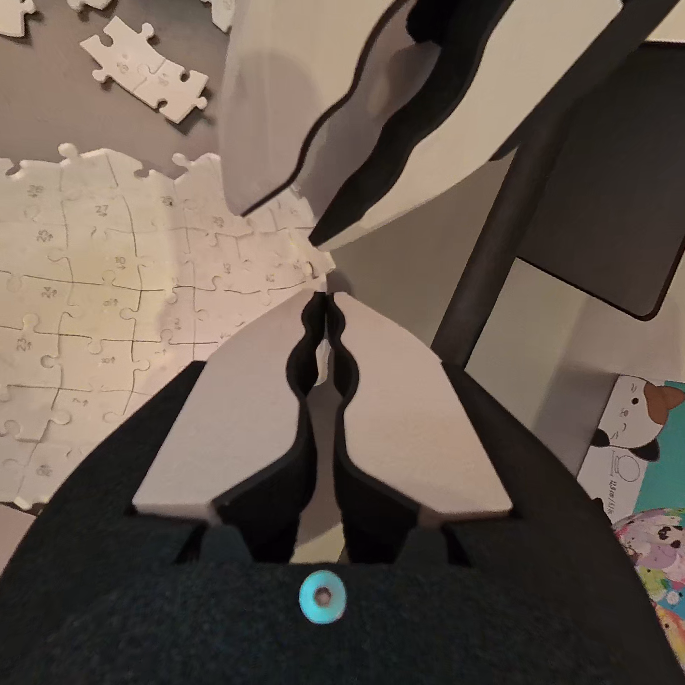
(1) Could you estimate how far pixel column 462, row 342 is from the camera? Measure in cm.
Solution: 21.9 cm
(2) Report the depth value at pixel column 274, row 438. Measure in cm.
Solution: 7.5 cm
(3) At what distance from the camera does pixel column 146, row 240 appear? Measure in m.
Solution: 0.164 m
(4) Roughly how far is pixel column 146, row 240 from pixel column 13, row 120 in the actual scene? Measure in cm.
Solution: 9.8 cm
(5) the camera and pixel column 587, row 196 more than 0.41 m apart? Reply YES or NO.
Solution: NO
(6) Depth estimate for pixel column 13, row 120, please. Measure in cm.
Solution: 17.8 cm
